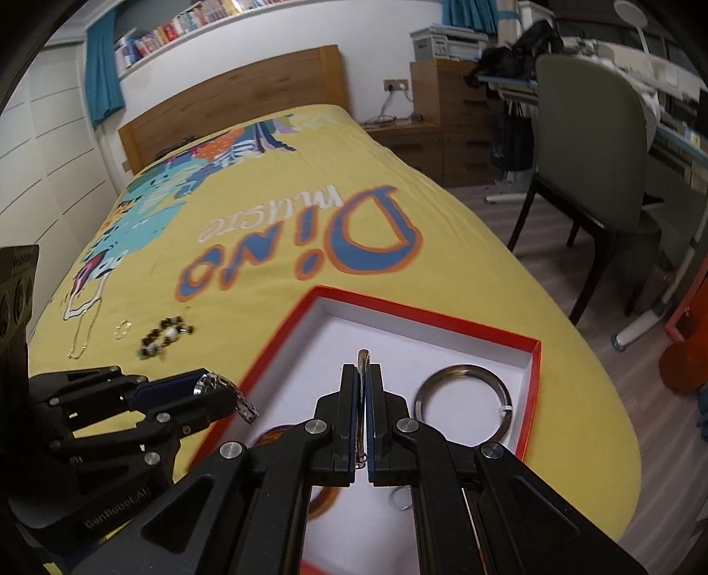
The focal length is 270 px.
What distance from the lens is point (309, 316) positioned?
250 millimetres

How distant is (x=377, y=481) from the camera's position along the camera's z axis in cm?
6.6

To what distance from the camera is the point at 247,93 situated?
3.847 feet

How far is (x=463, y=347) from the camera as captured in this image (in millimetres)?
211

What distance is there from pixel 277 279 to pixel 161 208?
73.1cm

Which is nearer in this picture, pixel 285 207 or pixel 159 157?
pixel 285 207

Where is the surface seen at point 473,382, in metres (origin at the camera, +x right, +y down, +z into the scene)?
(0.088, 0.064, 0.195)

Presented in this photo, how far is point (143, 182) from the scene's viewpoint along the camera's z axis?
40.74 inches

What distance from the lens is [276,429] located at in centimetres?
18.9

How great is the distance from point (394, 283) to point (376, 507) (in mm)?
212

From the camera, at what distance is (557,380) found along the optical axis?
18.4 cm

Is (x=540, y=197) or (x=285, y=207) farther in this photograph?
(x=540, y=197)

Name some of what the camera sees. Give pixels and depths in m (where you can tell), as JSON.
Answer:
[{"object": "metal watch strap", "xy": [239, 400], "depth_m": 0.139}, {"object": "fine chain", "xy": [82, 335]}, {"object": "silver hoop", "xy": [463, 398]}, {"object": "thin bangle", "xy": [363, 354]}]

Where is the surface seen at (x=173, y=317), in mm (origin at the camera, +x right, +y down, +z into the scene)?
(-247, 21, 298)

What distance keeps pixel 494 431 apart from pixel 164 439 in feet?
0.660

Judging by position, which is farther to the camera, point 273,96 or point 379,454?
point 273,96

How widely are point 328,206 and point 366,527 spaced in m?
0.425

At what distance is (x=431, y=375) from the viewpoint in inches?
8.21
